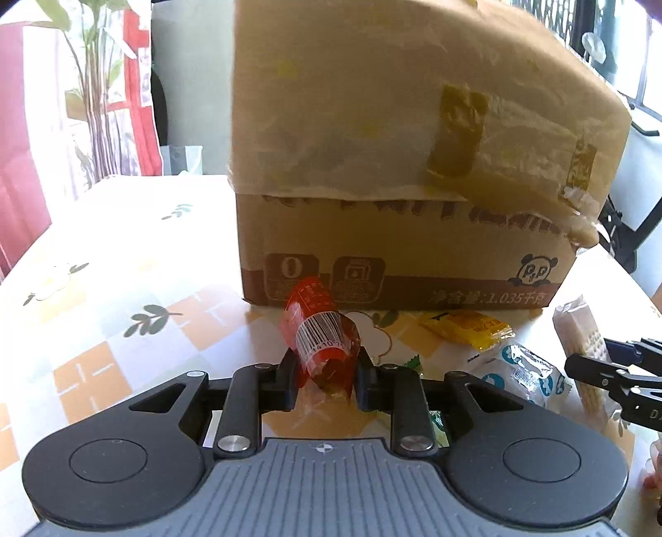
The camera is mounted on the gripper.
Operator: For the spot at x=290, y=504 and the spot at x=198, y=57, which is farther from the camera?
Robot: The spot at x=198, y=57
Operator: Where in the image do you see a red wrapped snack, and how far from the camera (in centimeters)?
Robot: x=321, y=335, 12.7 centimetres
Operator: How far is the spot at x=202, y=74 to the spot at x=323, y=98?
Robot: Around 127.8 centimetres
